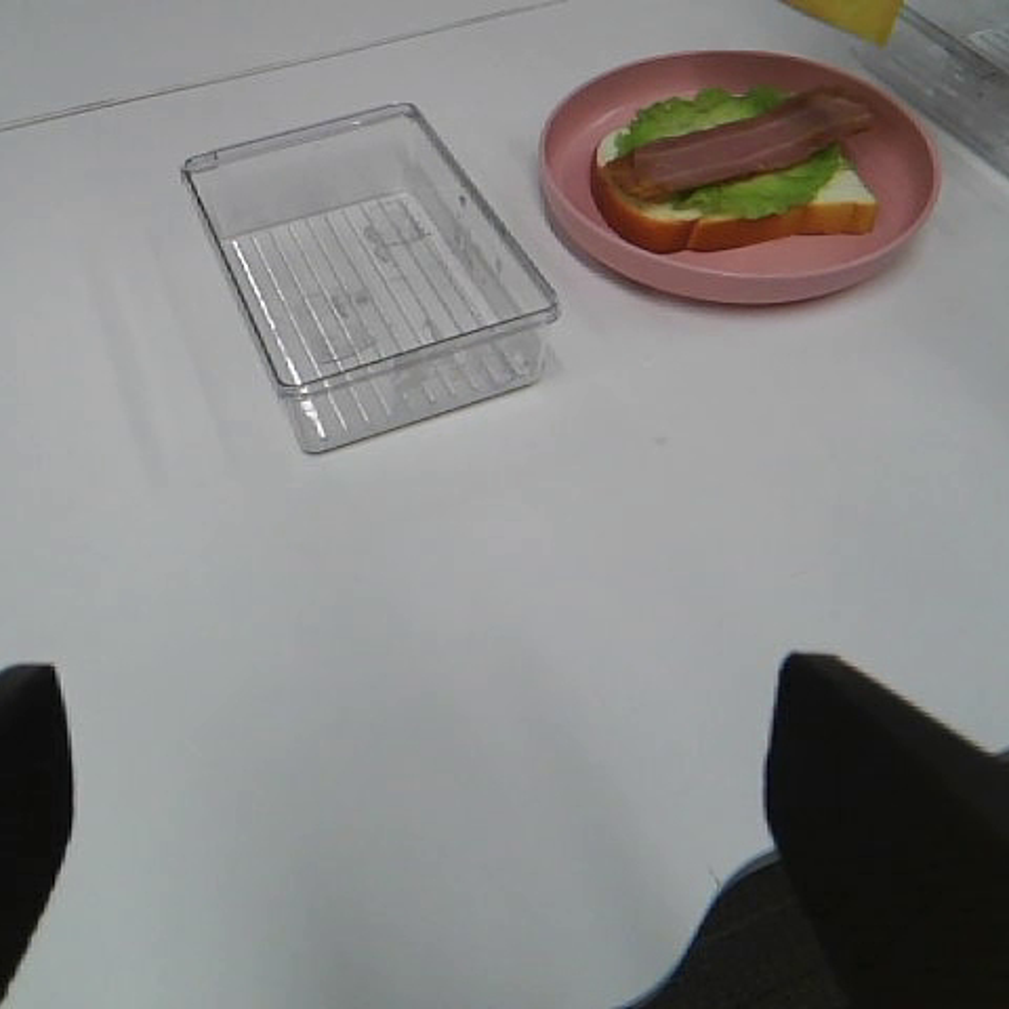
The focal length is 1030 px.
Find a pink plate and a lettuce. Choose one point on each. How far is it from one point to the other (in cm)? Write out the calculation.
Pink plate: pixel (894, 156), depth ≈ 57.0 cm
Lettuce: pixel (768, 194), depth ≈ 54.3 cm
Offset across the image ≈ 8.2 cm
Depth offset = 57.0 - 54.3 = 2.7 cm
Distance = sqrt(offset across the image^2 + depth offset^2) = sqrt(8.2^2 + 2.7^2) = 8.6 cm
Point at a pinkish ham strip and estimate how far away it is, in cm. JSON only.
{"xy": [768, 141], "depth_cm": 55.6}
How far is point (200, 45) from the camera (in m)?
0.72
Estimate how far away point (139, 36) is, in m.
0.74
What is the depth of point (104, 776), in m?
0.38
